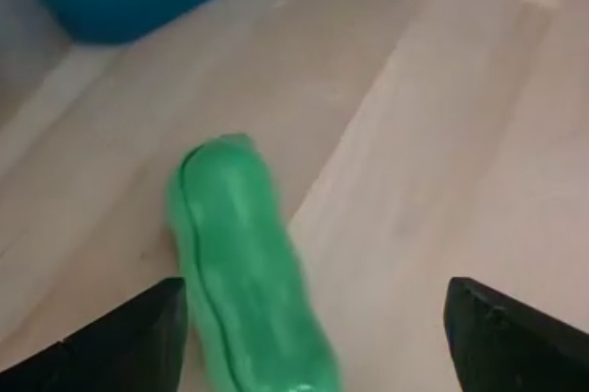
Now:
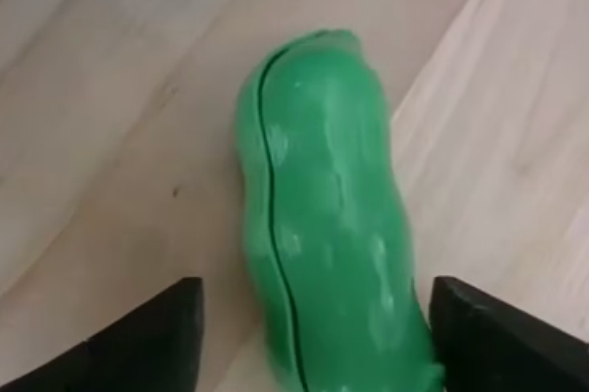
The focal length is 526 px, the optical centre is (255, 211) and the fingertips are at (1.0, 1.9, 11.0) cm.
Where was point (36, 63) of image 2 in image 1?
[32, 167]
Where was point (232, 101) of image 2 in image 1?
[164, 187]
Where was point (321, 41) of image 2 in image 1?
[223, 140]
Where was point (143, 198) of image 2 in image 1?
[113, 264]
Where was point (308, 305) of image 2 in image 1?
[233, 325]
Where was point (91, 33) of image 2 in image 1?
[75, 143]
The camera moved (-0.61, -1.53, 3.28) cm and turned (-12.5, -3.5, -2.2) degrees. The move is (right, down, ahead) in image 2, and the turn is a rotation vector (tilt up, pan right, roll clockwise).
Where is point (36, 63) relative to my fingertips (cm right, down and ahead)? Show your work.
In image 1: (32, 167)
Lens distortion: small
Corrected for the turn = (32, 167) rotated by (12.5, 3.5, 2.2) degrees = (64, 42)
Shift in x = 64 - 36 = 28 px
Pixels from centre = 64 - 255 = -191 px
Depth = (focal length · move right - pixels from centre · move ahead) / shift = (526 · (-0.61) - (-191) · 3.28) / 28 = (-320.86 - (-626.48)) / 28 = 305.62 / 28 = 10.9 cm
Right of the camera = (x - centre x) · depth / focal length = (36 - 255) · 10.9 / 526 = -4.5 cm
Down from the camera = (y - centre y) · depth / focal length = (63 - 211) · 10.9 / 526 = -3.1 cm
From the fingertips = (right, down, depth) - fingertips = (-4.5, -3.1, 10.9) - (1.0, 1.9, 11.0) = (-5.5, -5.0, -0.1) cm
Would closing now pinch that exact spot? no
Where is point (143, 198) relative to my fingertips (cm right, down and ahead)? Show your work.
In image 1: (113, 264)
Lens distortion: small
Corrected for the turn = (113, 264) rotated by (12.5, 3.5, 2.2) degrees = (147, 144)
Shift in y = 144 - 198 = -54 px
Pixels from centre = 144 - 211 = -67 px
Depth = (focal length · move down - pixels from centre · move ahead) / shift = (526 · (-1.53) - (-67) · 3.28) / (-54) = (-804.78 - (-219.76)) / (-54) = -585.02 / (-54) = 10.8 cm
Right of the camera = (x - centre x) · depth / focal length = (143 - 255) · 10.8 / 526 = -2.3 cm
Down from the camera = (y - centre y) · depth / focal length = (198 - 211) · 10.8 / 526 = -0.3 cm
From the fingertips = (right, down, depth) - fingertips = (-2.3, -0.3, 10.8) - (1.0, 1.9, 11.0) = (-3.3, -2.2, -0.2) cm
Would closing now pinch that exact spot? no
